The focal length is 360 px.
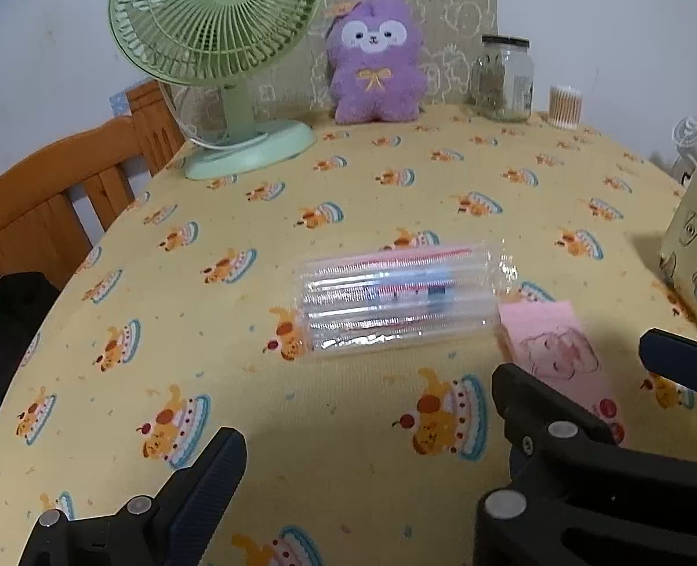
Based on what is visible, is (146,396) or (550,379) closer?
(550,379)

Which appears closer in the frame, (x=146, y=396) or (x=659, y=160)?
(x=146, y=396)

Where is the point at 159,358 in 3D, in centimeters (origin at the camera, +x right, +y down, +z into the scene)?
(-10.1, 3.6, 16.7)

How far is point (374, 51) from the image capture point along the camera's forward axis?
0.416 metres

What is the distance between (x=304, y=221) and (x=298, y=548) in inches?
8.30

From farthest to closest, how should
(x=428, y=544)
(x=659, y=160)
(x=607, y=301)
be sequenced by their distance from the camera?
1. (x=659, y=160)
2. (x=607, y=301)
3. (x=428, y=544)

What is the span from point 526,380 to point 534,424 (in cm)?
1.8

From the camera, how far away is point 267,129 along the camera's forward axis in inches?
17.22

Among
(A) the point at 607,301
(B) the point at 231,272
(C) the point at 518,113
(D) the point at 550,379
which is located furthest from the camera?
(C) the point at 518,113

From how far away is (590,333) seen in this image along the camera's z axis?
0.479 ft

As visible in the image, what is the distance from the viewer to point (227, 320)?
0.183 metres

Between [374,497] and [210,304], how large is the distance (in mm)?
141

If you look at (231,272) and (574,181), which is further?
(574,181)

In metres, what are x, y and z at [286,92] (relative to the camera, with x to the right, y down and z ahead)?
(-0.106, -0.321, 0.532)

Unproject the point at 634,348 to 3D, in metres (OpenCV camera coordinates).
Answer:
(0.141, 0.027, 0.134)

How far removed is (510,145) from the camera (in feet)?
1.209

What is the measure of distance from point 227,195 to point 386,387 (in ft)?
0.841

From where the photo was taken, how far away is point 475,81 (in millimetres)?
457

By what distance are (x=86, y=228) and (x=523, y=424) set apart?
2.731ft

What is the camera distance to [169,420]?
0.137 m

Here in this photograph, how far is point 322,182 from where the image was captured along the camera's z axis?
31.1 centimetres

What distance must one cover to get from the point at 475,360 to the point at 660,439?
3.71 inches

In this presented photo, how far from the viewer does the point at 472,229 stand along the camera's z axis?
0.740 feet
